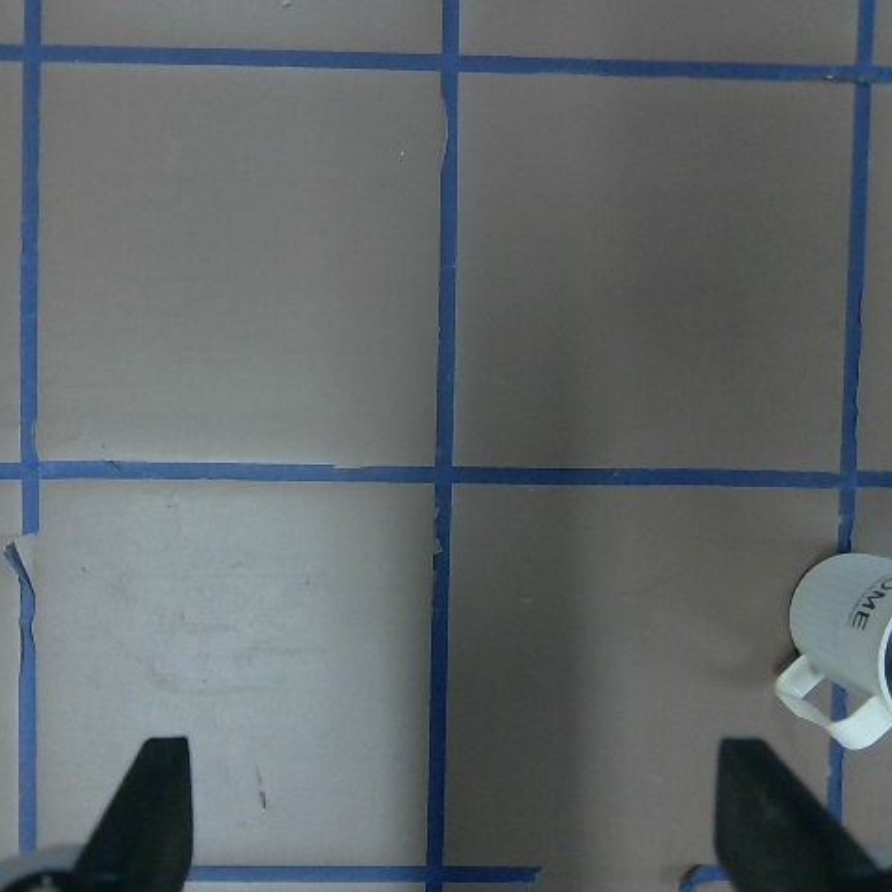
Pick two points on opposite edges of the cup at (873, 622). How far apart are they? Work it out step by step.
Actual size: about 10.0 cm
Endpoints: (873, 556), (873, 740)
Size in the image = 740 - 556 = 184 px
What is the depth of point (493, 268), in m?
0.50
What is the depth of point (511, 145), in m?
0.50
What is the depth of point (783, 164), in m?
0.51
